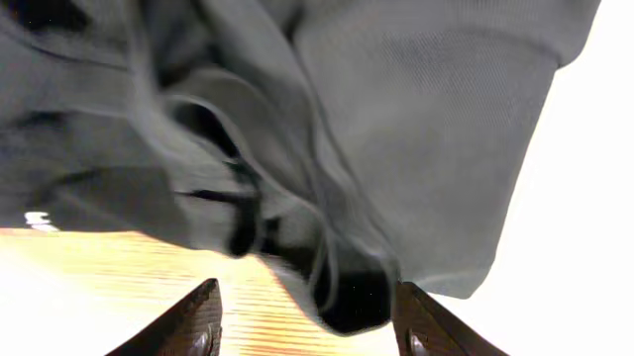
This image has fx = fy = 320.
[request] Relative to where the hand is now, is the T-shirt at pixel <416, 129> left or right?
[reply] Right.
[request] How far should I advance the hand so its fingertips are level with the T-shirt at pixel <416, 129>?
[reply] Approx. 2.1 inches.
[request] What up/down adjustment of the end effector, in its own frame, centers it on the T-shirt at pixel <416, 129>?
[reply] Up 1.4 inches.
